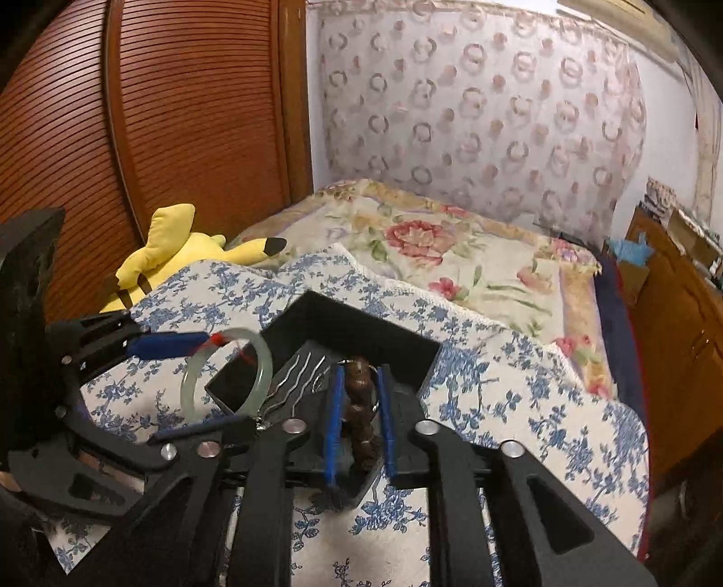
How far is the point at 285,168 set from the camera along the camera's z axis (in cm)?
113.3

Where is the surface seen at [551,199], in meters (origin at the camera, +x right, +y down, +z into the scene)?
(1.265, -0.699, 1.430)

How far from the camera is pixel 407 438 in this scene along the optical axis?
76 millimetres

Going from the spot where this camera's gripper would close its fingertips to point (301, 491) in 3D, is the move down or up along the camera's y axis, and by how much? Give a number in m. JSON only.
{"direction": "down", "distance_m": 0.100}

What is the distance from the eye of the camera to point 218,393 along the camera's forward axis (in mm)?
179

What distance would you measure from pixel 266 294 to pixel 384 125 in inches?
72.35

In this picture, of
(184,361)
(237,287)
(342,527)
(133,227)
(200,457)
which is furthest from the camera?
(133,227)

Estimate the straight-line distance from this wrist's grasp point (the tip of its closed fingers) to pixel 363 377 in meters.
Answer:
0.013

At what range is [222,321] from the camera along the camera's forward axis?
0.972 ft

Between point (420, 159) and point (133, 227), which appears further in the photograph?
point (420, 159)

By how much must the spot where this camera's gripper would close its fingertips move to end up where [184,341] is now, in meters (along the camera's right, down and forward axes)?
(-0.115, -0.013, 0.024)

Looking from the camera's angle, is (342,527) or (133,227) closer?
(342,527)

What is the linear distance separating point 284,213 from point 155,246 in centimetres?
64.6

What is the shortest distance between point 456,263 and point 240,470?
89.5 cm

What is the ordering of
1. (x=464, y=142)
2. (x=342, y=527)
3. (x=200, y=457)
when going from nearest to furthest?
(x=200, y=457) < (x=342, y=527) < (x=464, y=142)

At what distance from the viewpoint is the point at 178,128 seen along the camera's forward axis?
0.599m

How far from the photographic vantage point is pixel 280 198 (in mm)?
1190

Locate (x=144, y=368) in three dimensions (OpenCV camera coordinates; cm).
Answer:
(-24.3, 7.2, 23.9)

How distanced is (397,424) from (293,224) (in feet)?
3.202

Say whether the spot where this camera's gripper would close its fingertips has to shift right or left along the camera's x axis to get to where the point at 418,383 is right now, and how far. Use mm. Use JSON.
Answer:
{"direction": "right", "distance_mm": 47}

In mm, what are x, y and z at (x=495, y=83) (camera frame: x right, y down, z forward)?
(826, -1357, 1145)

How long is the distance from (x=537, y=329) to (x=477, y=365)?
1.760 feet

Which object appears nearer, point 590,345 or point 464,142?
point 590,345

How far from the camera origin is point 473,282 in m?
0.794

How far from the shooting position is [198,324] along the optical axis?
29.3cm

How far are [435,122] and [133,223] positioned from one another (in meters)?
1.756

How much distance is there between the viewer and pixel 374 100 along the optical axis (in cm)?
154.9
